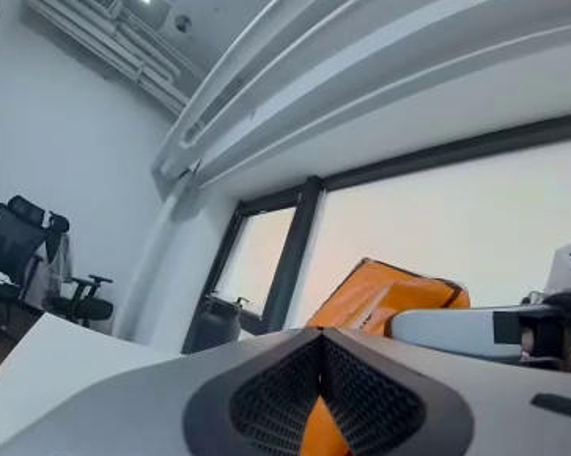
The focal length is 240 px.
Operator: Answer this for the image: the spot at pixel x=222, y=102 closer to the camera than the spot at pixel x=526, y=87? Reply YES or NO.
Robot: NO
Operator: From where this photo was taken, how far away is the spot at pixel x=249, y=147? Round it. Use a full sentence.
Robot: The camera's distance to the spot at pixel x=249, y=147 comes out to 1.7 m.
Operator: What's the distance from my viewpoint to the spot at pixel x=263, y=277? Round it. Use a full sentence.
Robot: Measured from the camera, the spot at pixel x=263, y=277 is 1.5 m away.
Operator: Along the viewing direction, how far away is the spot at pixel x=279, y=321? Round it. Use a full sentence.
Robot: The range from the camera to the spot at pixel x=279, y=321 is 1.2 m.
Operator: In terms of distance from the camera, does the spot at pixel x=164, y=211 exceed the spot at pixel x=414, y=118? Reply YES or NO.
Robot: YES
